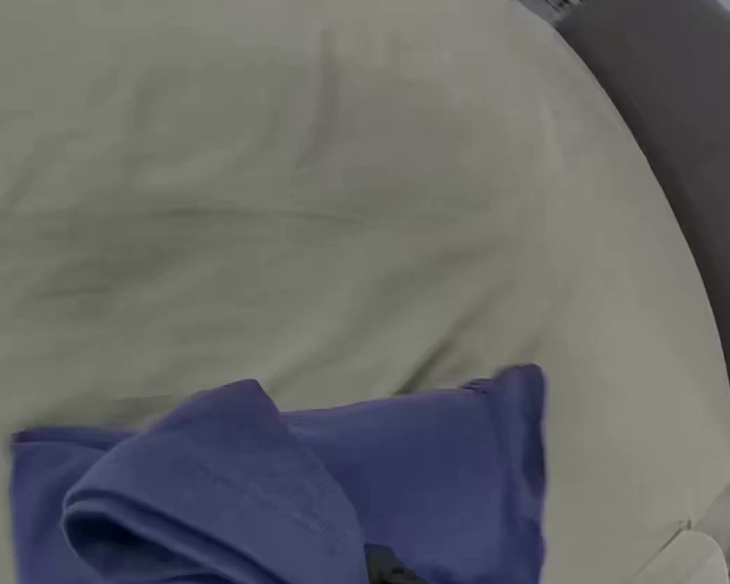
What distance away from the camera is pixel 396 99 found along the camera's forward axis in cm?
42.8

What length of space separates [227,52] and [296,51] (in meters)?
0.079

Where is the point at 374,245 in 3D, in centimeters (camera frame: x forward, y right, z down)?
(31.7, 0.7, -3.7)

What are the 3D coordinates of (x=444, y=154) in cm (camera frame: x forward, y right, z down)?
(41.9, 8.6, -15.2)

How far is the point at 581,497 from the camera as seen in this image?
0.326 m

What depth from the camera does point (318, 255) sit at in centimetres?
29.0

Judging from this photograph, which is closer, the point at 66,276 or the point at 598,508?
the point at 66,276

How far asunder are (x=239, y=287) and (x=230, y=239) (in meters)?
0.037

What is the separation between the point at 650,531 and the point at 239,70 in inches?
28.26

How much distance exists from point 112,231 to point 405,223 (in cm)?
23.0

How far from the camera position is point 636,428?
41.3cm

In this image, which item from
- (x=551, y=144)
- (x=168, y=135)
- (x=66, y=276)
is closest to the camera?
(x=66, y=276)

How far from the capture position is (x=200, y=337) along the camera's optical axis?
22.7 centimetres

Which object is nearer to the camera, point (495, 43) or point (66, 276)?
point (66, 276)

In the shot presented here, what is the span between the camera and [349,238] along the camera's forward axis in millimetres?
309

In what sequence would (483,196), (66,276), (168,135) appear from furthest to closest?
1. (483,196)
2. (168,135)
3. (66,276)

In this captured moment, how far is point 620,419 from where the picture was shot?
0.400 m

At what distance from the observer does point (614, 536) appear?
0.335m

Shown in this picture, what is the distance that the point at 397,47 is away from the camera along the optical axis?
497 millimetres

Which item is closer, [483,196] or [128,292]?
[128,292]

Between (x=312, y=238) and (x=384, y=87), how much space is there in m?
0.247

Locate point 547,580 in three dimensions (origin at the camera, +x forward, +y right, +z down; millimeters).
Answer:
(275, 177, 255)

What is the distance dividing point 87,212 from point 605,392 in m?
0.525
